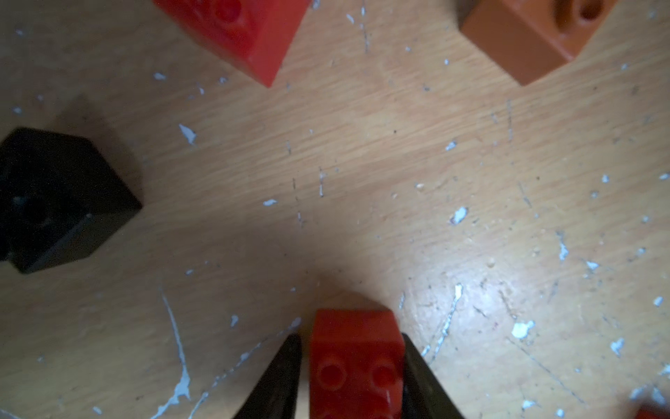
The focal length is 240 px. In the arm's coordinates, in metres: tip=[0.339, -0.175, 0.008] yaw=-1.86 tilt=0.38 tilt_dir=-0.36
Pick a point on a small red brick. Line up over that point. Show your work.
Small red brick: at (357, 366)
Going straight down, the gripper lands at: (343, 345)
Error right in the image ~ 0.003 m
Error up in the image ~ 0.006 m (as if seen from straight overhead; perspective puts the point's pixel below the landing spot)
Image right, in the arm's axes = (cos(yaw), sin(yaw)) = (cos(-1.86), sin(-1.86)) = (-0.285, -0.958)
Image up, in the arm's axes = (-sin(yaw), cos(yaw)) = (0.958, -0.285)
Move = error right * image right + error up * image up = 0.003 * (-0.285, -0.958) + 0.006 * (0.958, -0.285) = (0.005, -0.005) m
Goal = tip + move = (0.339, -0.175) + (0.005, -0.005) = (0.344, -0.180) m
Distance to move = sqrt(0.005**2 + (-0.005)**2) = 0.007 m
Lined up before moving (within 0.02 m)? 0.007 < 0.02, so yes
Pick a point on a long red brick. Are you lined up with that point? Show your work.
Long red brick: at (239, 29)
Going straight down, the gripper lands at: (343, 345)
Error right in the image ~ -0.029 m
Error up in the image ~ 0.100 m
Image right, in the arm's axes = (cos(yaw), sin(yaw)) = (cos(-1.86), sin(-1.86)) = (-0.285, -0.958)
Image up, in the arm's axes = (-sin(yaw), cos(yaw)) = (0.958, -0.285)
Move = error right * image right + error up * image up = -0.029 * (-0.285, -0.958) + 0.100 * (0.958, -0.285) = (0.104, -0.001) m
Goal = tip + move = (0.339, -0.175) + (0.104, -0.001) = (0.443, -0.176) m
Distance to move = sqrt(0.104**2 + (-0.001)**2) = 0.104 m
Lined up (within 0.02 m)? 0.104 >= 0.02, so no
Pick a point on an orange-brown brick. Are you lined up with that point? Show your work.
Orange-brown brick: at (525, 39)
Going straight down, the gripper lands at: (343, 345)
Error right in the image ~ 0.055 m
Error up in the image ~ 0.102 m
Image right, in the arm's axes = (cos(yaw), sin(yaw)) = (cos(-1.86), sin(-1.86)) = (-0.285, -0.958)
Image up, in the arm's axes = (-sin(yaw), cos(yaw)) = (0.958, -0.285)
Move = error right * image right + error up * image up = 0.055 * (-0.285, -0.958) + 0.102 * (0.958, -0.285) = (0.082, -0.082) m
Goal = tip + move = (0.339, -0.175) + (0.082, -0.082) = (0.421, -0.257) m
Distance to move = sqrt(0.082**2 + (-0.082)**2) = 0.116 m
Lined up (within 0.02 m)? 0.116 >= 0.02, so no
